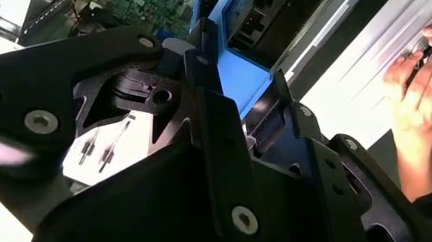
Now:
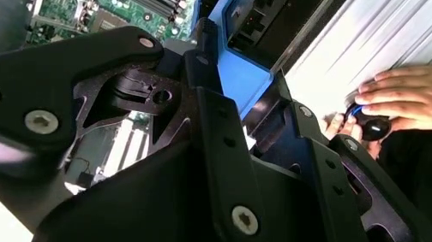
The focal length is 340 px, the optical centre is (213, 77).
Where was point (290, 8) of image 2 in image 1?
moved
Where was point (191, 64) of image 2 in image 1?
on the gripper
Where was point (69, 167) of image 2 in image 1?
hidden
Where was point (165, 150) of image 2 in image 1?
on the gripper
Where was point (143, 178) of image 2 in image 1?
on the gripper
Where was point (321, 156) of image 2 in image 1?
on the gripper
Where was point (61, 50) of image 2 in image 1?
on the gripper
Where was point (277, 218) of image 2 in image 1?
on the gripper
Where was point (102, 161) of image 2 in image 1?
hidden
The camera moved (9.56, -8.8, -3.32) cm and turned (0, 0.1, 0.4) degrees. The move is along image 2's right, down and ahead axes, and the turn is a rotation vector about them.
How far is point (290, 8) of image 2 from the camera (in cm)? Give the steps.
In image 1: it moved, so can't triangulate
Depth by eye ≈ 14.0 cm
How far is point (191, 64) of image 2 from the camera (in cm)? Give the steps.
In image 1: it moves with the camera, so can't triangulate
Depth by eye ≈ 11.3 cm
